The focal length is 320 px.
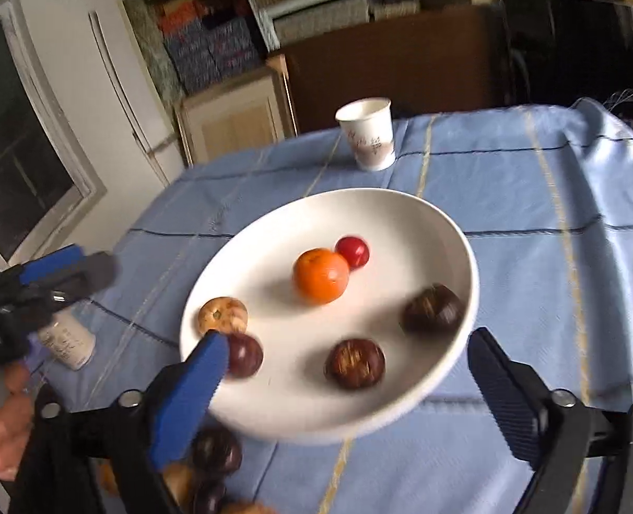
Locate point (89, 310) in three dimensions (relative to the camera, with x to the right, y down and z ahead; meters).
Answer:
(-0.371, 0.090, 0.422)

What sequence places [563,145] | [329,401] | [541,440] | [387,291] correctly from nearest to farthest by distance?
[541,440] < [329,401] < [387,291] < [563,145]

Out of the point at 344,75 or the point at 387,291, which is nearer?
the point at 387,291

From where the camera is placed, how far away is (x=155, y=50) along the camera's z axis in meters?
1.238

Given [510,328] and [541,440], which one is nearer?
[541,440]

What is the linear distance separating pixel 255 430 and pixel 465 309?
0.156m

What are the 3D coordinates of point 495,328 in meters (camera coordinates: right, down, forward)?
(0.130, 0.054, 0.205)

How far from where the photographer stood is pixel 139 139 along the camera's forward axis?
4.268ft

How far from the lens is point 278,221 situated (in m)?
0.346

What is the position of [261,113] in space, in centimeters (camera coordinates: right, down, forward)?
(-24.1, -59.5, 123.9)

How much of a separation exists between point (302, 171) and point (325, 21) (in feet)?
3.058

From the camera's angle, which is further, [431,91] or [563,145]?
[431,91]

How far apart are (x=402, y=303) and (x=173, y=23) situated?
5.649 ft

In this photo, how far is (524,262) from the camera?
23.2cm

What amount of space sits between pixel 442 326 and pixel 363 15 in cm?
121.2

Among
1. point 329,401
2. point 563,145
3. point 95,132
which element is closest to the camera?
point 329,401

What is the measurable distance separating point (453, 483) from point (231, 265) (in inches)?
10.96

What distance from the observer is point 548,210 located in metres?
0.258

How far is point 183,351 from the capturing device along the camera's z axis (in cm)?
24.7

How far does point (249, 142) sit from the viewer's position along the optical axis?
133.1 cm

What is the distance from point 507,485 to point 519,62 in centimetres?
111.9

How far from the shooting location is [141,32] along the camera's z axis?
1.131 metres

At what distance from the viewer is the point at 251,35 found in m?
1.149
